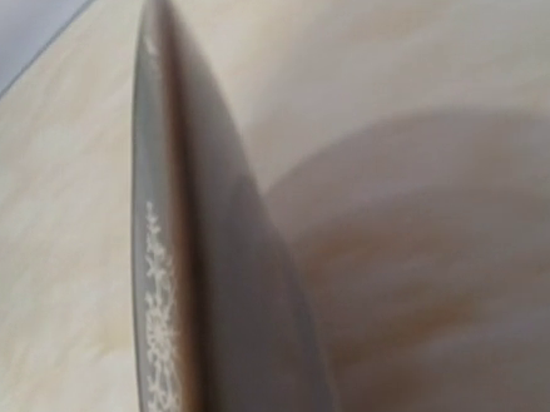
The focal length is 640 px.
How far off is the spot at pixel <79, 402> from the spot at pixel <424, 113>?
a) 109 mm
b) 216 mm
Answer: b) 216 mm
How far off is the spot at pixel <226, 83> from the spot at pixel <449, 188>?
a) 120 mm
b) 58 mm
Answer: a) 120 mm
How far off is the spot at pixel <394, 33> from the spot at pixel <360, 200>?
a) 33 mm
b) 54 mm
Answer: b) 54 mm
